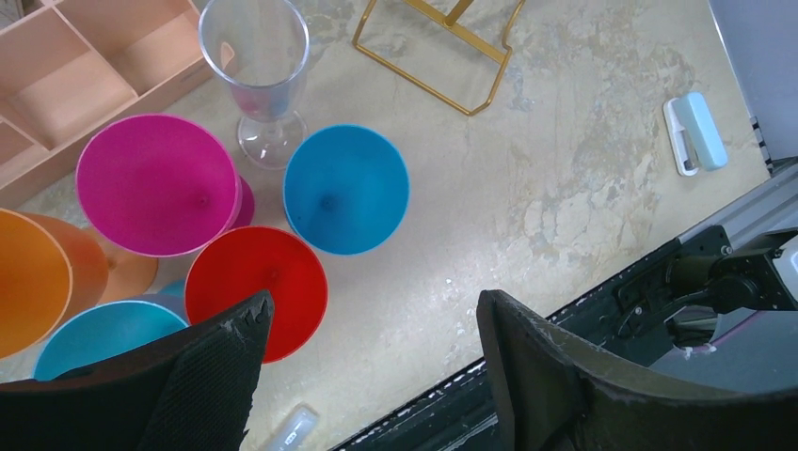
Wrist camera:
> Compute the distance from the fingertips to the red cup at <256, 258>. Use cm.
15.2 cm
